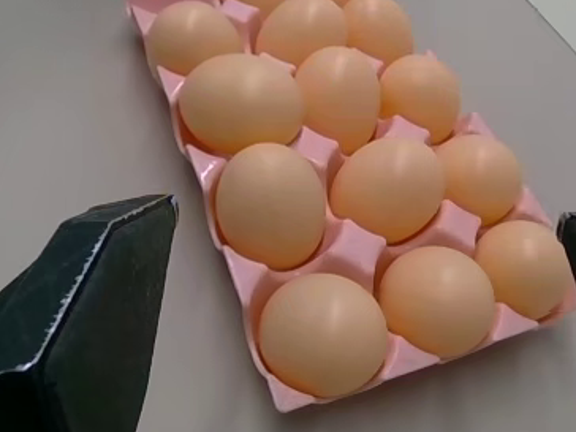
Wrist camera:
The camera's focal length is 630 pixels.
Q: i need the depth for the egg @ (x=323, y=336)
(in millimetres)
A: 192 millimetres
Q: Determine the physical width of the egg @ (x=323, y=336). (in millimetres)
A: 41 millimetres
